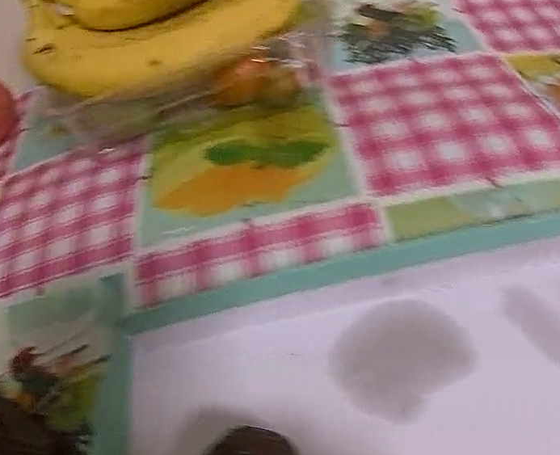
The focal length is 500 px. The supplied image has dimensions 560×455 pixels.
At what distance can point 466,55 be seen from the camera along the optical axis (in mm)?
312

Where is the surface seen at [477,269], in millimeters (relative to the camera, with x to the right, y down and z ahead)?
(84, 14, 200)

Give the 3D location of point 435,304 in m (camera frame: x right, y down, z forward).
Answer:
(0.066, 0.030, 0.200)

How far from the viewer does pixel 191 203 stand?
0.856ft

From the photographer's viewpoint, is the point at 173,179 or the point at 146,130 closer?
the point at 173,179

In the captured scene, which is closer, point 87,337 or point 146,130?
point 87,337

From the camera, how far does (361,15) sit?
14.24 inches

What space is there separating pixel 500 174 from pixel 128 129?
215mm

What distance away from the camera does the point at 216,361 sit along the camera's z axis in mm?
204

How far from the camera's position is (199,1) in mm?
293

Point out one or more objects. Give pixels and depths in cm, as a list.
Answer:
- white tray (520, 315): 18.9 cm

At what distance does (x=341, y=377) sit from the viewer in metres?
0.189

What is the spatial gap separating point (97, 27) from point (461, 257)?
25.2 cm

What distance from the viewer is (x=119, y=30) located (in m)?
0.295

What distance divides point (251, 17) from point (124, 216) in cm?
13.6

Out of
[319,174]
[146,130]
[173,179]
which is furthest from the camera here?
[146,130]

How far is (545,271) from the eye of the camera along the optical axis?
198 mm

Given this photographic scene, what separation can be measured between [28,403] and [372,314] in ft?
0.571
